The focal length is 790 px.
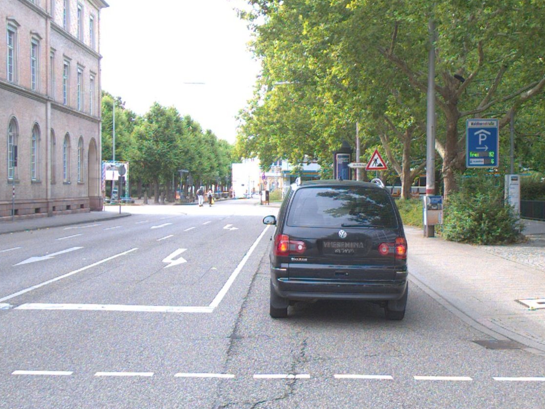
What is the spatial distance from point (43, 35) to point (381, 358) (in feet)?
122

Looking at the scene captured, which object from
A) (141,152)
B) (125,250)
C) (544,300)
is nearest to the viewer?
(544,300)

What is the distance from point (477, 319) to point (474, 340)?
162 centimetres

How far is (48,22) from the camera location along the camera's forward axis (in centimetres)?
4200

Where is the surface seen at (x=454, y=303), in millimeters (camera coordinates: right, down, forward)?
(2736, 1421, 11705)

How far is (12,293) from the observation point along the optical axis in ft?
40.2

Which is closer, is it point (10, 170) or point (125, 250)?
point (125, 250)

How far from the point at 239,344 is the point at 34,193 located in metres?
33.6

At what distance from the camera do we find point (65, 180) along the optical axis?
47.1 metres

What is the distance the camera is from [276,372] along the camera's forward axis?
722cm

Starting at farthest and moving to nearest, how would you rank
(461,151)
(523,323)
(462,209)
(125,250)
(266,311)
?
(461,151) → (462,209) → (125,250) → (266,311) → (523,323)

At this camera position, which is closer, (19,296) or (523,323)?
(523,323)

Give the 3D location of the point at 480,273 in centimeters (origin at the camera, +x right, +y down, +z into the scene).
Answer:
(405, 129, 1509)

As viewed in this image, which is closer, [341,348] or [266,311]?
[341,348]

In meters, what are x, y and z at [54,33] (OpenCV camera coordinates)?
(-12.05, -9.04, 44.32)

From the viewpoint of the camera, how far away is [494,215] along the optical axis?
75.3 ft

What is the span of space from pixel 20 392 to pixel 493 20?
54.5 ft

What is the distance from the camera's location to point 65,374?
282 inches

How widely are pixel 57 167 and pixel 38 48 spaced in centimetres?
697

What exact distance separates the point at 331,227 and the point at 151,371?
9.27 ft

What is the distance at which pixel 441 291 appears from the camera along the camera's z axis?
12.9 meters

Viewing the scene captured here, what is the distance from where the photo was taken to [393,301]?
9.04 m

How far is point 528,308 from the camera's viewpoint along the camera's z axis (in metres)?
10.8
